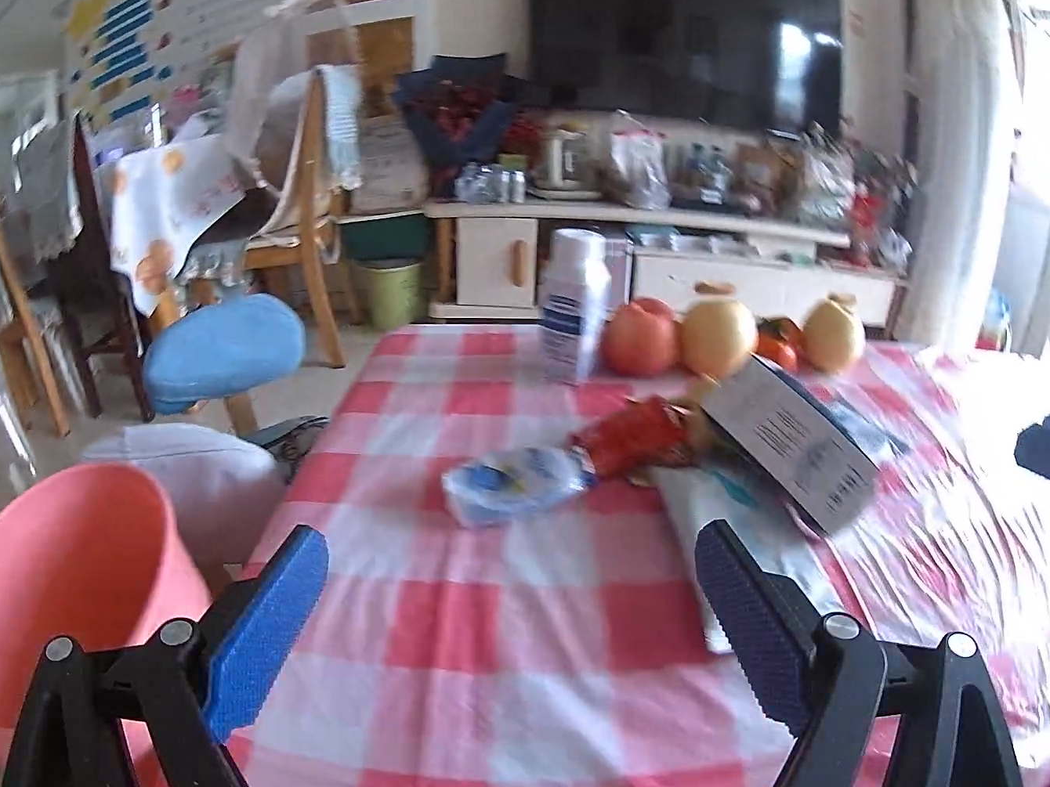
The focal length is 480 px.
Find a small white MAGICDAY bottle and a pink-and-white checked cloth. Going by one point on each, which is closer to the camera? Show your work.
Small white MAGICDAY bottle: pixel (574, 287), depth ≈ 39.3 cm
Pink-and-white checked cloth: pixel (509, 711), depth ≈ 18.5 cm
Depths: 18.5 < 39.3
Answer: pink-and-white checked cloth
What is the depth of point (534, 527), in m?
0.288
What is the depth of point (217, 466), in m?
0.340
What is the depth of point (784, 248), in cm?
140.9
